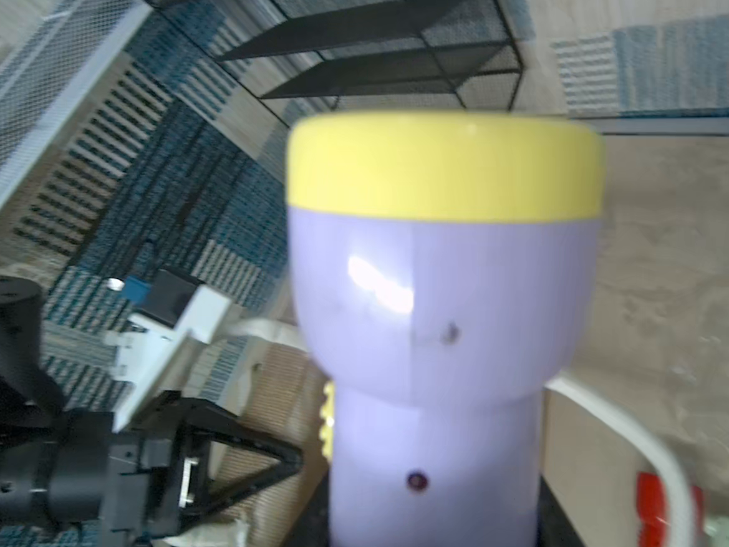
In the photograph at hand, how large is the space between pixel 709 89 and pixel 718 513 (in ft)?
1.28

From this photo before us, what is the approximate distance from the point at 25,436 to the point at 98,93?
455 mm

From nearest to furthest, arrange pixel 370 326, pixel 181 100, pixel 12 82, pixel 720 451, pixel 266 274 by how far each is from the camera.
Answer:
pixel 370 326 → pixel 720 451 → pixel 12 82 → pixel 181 100 → pixel 266 274

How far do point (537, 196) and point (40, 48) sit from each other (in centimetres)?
61.0

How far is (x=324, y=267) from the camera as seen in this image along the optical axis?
0.07m

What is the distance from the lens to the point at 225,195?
71.2 cm

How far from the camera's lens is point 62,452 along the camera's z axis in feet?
0.86

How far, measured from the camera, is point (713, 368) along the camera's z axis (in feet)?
1.07

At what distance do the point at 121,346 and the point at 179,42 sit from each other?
497 mm

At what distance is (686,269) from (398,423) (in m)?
0.43

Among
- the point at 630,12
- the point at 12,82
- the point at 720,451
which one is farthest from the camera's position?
the point at 12,82

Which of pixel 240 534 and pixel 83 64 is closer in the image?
pixel 240 534

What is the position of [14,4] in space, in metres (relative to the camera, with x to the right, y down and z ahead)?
(-0.373, -0.273, 0.511)

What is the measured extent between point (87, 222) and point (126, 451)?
44.4 centimetres

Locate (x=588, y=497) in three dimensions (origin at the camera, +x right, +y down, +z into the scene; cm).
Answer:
(19.9, 18.5, 35.1)

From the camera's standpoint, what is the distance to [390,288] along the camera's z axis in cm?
6.1

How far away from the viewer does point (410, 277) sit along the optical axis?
6.0 cm

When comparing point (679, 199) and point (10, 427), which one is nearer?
point (10, 427)

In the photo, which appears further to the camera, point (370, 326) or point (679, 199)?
point (679, 199)

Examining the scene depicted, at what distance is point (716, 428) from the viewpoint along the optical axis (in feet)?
1.02

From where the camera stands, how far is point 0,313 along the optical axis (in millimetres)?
242

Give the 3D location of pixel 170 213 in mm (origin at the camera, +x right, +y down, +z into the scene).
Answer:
(-275, -83, 663)

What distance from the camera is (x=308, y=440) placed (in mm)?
313
